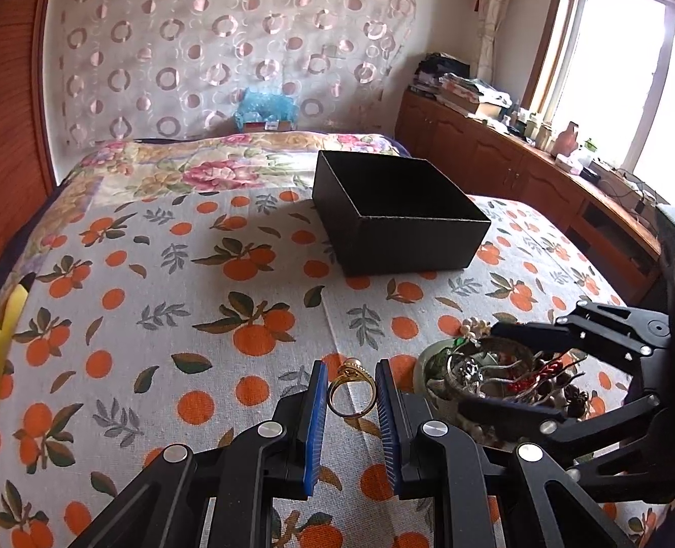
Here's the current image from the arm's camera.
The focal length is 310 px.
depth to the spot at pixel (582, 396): 6.6 in.
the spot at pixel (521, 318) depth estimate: 9.6 in.
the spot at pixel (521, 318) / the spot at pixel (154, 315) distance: 11.7 in.
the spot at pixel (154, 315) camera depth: 7.4 in.
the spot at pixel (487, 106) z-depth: 57.7 in.
